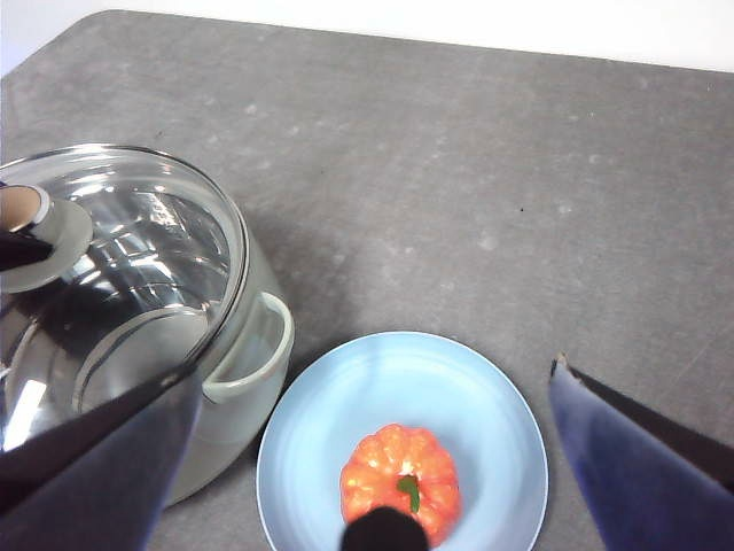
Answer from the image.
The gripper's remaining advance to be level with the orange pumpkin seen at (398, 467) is 14.2 cm.
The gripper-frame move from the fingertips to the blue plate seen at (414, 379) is 3.2 cm right, 15.7 cm down and 24.1 cm forward.
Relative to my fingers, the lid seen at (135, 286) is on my left.
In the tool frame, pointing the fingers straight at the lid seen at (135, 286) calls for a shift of 20.7 cm left and 10.0 cm down.
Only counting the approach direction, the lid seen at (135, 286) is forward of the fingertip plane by 30.0 cm.
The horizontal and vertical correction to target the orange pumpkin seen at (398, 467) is 1.4 cm right and 15.7 cm down.
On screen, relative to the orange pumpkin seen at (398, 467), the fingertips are higher.
